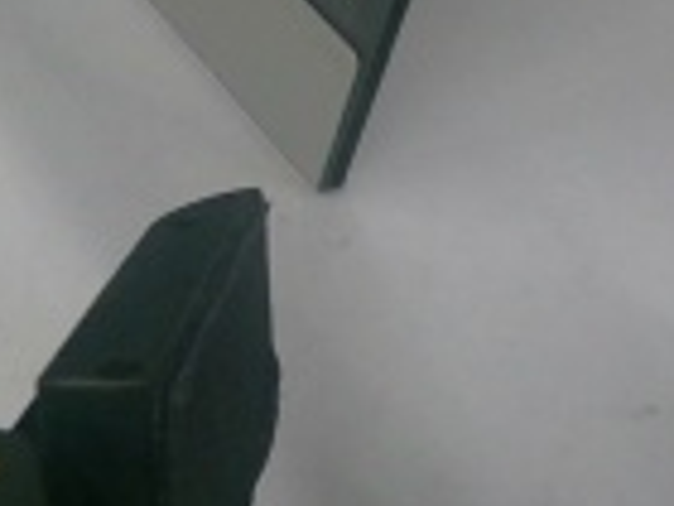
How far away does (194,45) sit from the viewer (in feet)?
0.632

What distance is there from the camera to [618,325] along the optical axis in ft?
0.552

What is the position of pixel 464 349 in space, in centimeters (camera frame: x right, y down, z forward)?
(2.0, 1.5, 16.3)

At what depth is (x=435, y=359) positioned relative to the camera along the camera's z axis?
16.2 centimetres

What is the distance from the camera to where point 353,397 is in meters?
0.158

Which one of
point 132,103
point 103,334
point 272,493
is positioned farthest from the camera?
point 132,103

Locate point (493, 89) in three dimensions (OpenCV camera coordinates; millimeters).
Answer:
(30, -31, 195)

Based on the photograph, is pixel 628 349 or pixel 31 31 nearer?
pixel 628 349

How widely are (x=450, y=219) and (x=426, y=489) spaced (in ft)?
0.158

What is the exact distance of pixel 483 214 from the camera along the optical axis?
0.178 m

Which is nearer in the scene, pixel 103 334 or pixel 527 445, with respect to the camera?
pixel 103 334

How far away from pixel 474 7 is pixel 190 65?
0.058 metres

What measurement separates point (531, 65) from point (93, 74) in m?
0.081

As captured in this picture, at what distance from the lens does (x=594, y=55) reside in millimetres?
202

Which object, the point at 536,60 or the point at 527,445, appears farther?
the point at 536,60

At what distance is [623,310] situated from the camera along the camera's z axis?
6.68 inches

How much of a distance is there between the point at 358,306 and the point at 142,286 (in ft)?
0.280

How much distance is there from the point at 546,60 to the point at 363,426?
8.6 centimetres

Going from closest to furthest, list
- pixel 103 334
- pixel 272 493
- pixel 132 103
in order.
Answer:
pixel 103 334
pixel 272 493
pixel 132 103

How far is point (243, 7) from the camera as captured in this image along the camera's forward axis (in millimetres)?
176

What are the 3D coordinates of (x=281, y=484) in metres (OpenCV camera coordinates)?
(-0.007, 0.032, 0.149)

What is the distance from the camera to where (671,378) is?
0.163 m

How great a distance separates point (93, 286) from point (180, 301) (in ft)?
0.290
